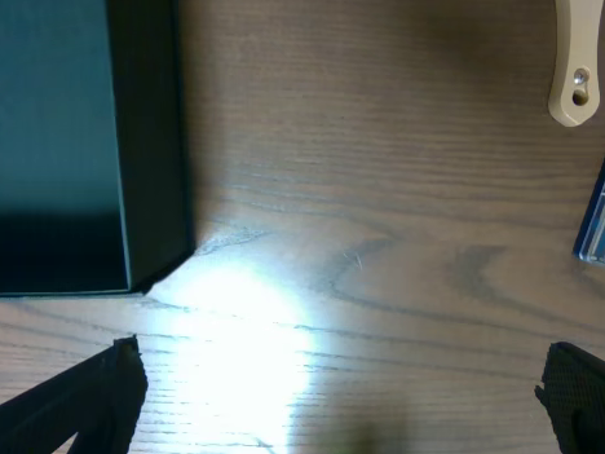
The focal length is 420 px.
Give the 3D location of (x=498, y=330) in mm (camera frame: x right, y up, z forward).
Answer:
(137, -72, 282)

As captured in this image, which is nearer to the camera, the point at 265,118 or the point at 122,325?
the point at 265,118

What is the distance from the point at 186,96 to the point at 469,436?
308 millimetres

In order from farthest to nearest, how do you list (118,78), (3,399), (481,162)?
1. (3,399)
2. (481,162)
3. (118,78)

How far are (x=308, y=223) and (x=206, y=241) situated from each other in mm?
69

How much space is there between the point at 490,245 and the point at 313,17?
0.187 m

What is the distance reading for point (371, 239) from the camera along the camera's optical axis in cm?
27.9

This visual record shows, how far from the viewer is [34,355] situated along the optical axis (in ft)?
1.014

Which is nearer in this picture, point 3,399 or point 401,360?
point 401,360

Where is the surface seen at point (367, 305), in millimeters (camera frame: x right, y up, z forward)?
(45, -54, 286)

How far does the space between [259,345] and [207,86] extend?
176 millimetres

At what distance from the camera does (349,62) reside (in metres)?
0.261

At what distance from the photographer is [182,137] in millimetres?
276

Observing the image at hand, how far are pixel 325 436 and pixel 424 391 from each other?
79 mm

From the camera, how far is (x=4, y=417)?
6.6cm

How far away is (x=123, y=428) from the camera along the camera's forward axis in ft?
0.301

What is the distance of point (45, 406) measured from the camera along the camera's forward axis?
7.0cm

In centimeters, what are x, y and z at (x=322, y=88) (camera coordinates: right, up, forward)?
(1.3, 8.8, 26.5)

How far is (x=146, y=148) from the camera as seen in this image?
0.744 ft

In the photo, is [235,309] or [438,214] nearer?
[438,214]

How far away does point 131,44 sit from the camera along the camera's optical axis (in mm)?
212

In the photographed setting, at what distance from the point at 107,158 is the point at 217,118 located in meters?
0.075

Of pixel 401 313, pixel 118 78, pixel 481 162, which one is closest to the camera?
pixel 118 78
